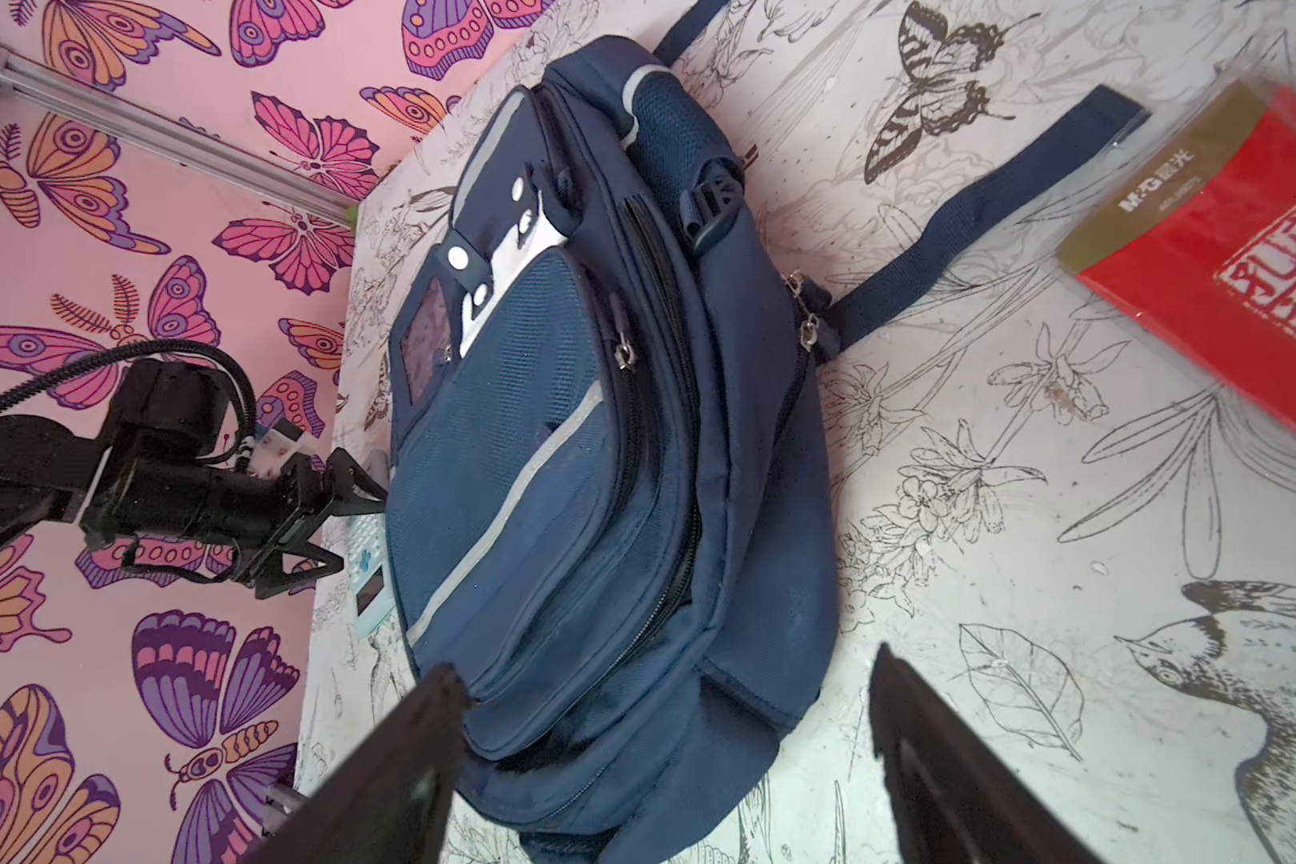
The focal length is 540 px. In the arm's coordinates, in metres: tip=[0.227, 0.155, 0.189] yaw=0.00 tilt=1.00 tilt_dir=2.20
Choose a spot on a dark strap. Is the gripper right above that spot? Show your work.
Dark strap: at (1070, 142)
Where the gripper would land: (950, 609)
Offset right in the image ≈ 0.071 m
Offset up in the image ≈ 0.174 m
Image right, in the arm's axes = (cos(yaw), sin(yaw)) = (cos(0.00), sin(0.00)) = (1.000, 0.000)
Image up, in the arm's axes = (-sin(yaw), cos(yaw)) = (0.000, 1.000)
Move = offset right × image right + offset up × image up = 0.071 × (1.000, 0.000) + 0.174 × (0.000, 1.000) = (0.071, 0.174) m
New position = tip + move = (0.227, 0.155) + (0.071, 0.174) = (0.298, 0.329) m
Distance to move = √(0.071² + 0.174²) = 0.188 m
Lined up (within 0.02 m)? 0.188 ≥ 0.02, so no
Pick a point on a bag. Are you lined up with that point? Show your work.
Bag: at (611, 515)
Where the gripper would land: (950, 609)
Offset right in the image ≈ -0.088 m
Offset up in the image ≈ 0.035 m
Image right, in the arm's axes = (cos(yaw), sin(yaw)) = (cos(0.00), sin(0.00)) = (1.000, 0.000)
Image up, in the arm's axes = (-sin(yaw), cos(yaw)) = (0.000, 1.000)
Move = offset right × image right + offset up × image up = -0.088 × (1.000, 0.000) + 0.035 × (0.000, 1.000) = (-0.088, 0.035) m
New position = tip + move = (0.227, 0.155) + (-0.088, 0.035) = (0.139, 0.190) m
Distance to move = √((-0.088)² + 0.035²) = 0.095 m
Lined up (within 0.02 m)? 0.095 ≥ 0.02, so no
